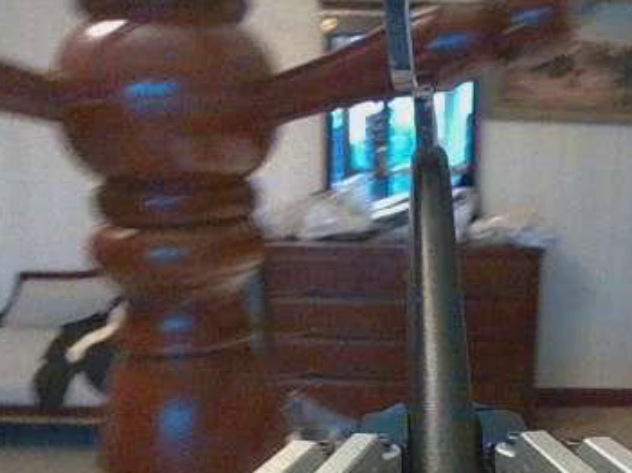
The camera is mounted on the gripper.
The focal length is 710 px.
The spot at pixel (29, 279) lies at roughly 344.4cm from the camera.
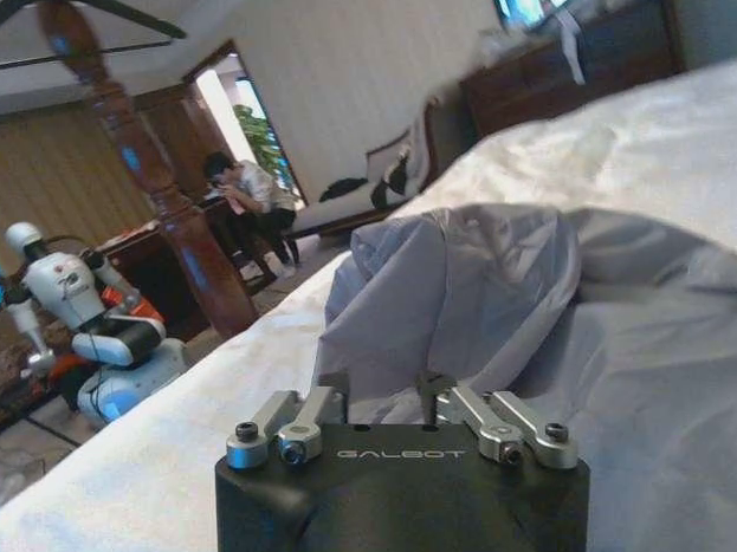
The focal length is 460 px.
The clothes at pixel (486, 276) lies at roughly 34.4cm from the camera.
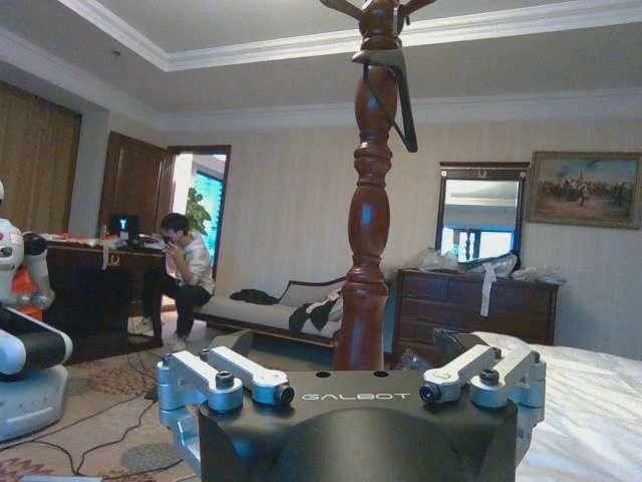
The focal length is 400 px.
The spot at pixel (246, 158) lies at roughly 446.2cm from the camera.
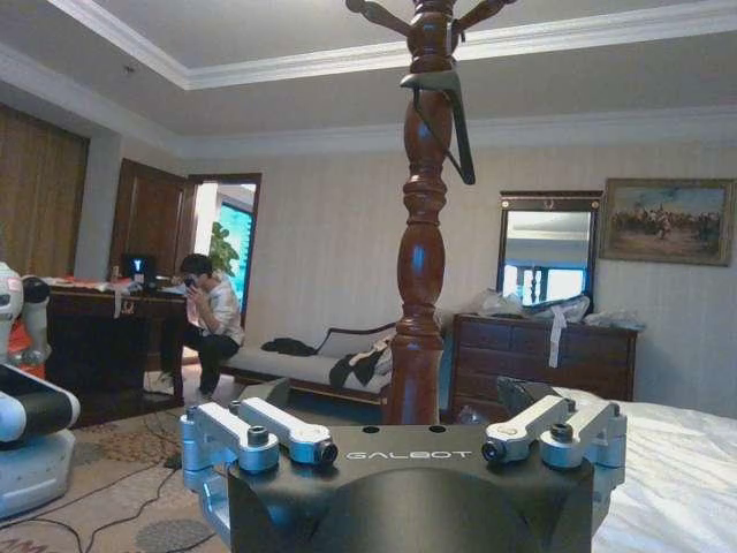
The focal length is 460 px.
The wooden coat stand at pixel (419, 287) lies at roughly 73.5cm from the camera.
